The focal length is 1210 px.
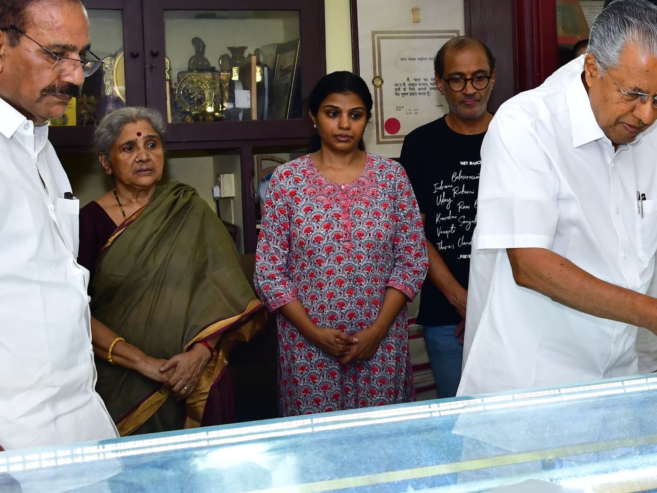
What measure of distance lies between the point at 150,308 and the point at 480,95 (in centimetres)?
127

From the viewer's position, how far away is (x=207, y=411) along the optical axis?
11.7 ft

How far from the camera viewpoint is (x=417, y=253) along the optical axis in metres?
3.66

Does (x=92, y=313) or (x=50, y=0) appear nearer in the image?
(x=50, y=0)

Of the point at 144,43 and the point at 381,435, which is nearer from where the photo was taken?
the point at 381,435

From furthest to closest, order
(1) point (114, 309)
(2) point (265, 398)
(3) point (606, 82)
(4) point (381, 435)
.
(2) point (265, 398), (1) point (114, 309), (3) point (606, 82), (4) point (381, 435)

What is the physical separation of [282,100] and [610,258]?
2406 mm

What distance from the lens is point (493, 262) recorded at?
9.09 ft

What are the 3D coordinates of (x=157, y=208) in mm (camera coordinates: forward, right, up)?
(3678, -490, 109)

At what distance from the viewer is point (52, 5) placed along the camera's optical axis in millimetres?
2251

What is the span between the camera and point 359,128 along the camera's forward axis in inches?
147

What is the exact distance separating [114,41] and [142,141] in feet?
3.41

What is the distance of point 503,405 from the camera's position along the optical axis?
2.09m

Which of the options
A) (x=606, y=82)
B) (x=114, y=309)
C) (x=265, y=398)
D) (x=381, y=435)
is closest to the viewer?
(x=381, y=435)

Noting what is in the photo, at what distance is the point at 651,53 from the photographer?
2279 millimetres

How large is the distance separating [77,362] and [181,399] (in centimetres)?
122

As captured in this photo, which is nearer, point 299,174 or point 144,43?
point 299,174

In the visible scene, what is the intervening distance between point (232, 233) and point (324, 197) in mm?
1333

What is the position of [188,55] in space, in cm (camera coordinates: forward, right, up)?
(472, -51, 72)

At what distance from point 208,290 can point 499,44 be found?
5.75 ft

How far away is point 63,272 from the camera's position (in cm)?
232

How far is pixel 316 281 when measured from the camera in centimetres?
362

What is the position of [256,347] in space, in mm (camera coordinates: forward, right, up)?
(4319, -245, -355)
